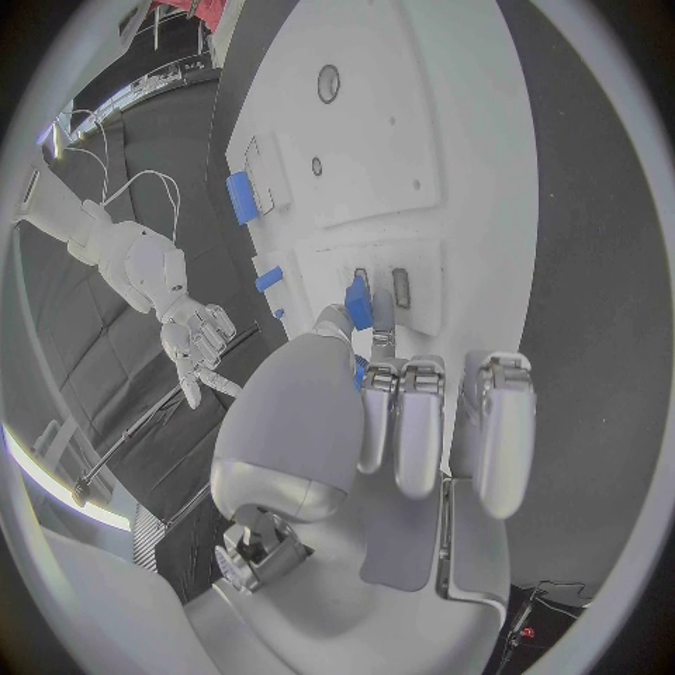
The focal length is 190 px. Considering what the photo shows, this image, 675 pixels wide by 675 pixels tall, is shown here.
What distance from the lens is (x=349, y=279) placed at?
0.530 feet

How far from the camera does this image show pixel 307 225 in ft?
0.601

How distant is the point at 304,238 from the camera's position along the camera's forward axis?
198 mm

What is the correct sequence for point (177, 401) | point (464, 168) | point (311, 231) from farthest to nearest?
point (177, 401), point (311, 231), point (464, 168)

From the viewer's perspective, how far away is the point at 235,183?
20.7 cm

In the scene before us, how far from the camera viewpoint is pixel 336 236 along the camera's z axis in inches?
6.25

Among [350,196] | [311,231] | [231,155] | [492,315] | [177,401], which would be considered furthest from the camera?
[177,401]

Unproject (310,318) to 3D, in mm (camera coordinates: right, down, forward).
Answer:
(-44, -24, 270)

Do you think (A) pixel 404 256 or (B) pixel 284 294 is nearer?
(A) pixel 404 256

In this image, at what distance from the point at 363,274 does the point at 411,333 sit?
5.4cm

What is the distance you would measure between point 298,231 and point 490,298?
19.1 centimetres

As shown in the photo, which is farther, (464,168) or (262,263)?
(262,263)

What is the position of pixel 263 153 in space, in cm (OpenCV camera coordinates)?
(-7.8, -15.1, 14.9)

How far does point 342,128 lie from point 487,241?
0.103 meters

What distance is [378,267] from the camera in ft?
0.430

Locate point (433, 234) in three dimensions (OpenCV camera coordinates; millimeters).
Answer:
(55, -49, 97)

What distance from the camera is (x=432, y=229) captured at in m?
0.096

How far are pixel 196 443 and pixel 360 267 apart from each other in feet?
4.247

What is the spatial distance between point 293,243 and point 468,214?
19.5 centimetres

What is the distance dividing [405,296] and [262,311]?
49.9 centimetres

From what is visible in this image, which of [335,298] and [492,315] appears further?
[335,298]

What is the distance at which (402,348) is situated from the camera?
163 millimetres

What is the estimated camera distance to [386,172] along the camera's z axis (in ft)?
0.301
